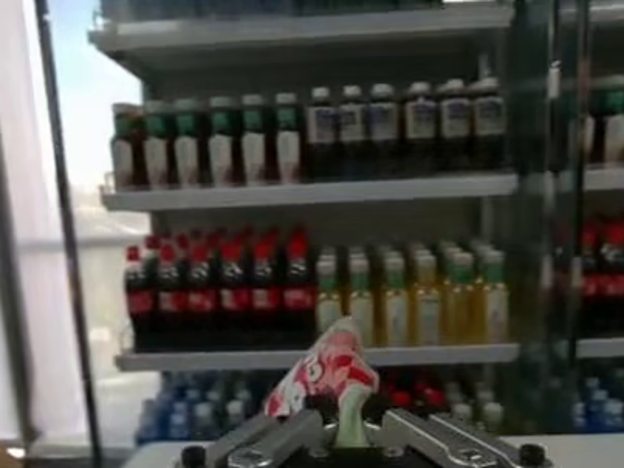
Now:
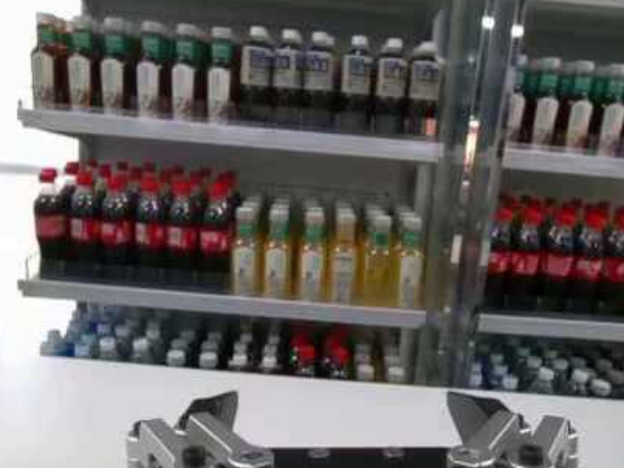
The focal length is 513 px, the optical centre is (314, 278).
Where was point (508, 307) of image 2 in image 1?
[604, 330]
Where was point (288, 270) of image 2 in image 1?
[374, 318]
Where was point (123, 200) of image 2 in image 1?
[206, 268]
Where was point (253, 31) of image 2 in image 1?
[315, 93]
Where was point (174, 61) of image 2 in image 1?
[242, 131]
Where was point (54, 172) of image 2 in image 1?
[138, 249]
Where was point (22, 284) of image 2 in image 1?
[118, 359]
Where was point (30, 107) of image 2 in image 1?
[112, 192]
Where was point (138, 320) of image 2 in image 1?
[225, 382]
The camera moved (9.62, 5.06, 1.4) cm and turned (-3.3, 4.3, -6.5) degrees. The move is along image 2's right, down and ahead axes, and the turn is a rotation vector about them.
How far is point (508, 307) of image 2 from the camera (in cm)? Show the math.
In image 1: (604, 330)
Lens distortion: small
With the camera's turn undone = (604, 330) rotated by (3.3, -4.3, 6.5) degrees = (548, 328)
Shift in x = 548 - 508 = 40 px
Pixels from centre = 548 - 314 = 234 px
Depth = (focal length · move right - pixels from centre · move ahead) / shift = (513 · 9.62 - 234 · 1.4) / 40 = (4935.06 - 327.6) / 40 = 4607.46 / 40 = 115.2 cm
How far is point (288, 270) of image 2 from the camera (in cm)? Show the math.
In image 1: (374, 318)
Lens distortion: small
With the camera's turn undone = (374, 318) rotated by (3.3, -4.3, 6.5) degrees = (332, 293)
Shift in x = 332 - 288 = 44 px
Pixels from centre = 332 - 314 = 18 px
Depth = (focal length · move right - pixels from centre · move ahead) / shift = (513 · 9.62 - 18 · 1.4) / 44 = (4935.06 - 25.2) / 44 = 4909.86 / 44 = 111.6 cm
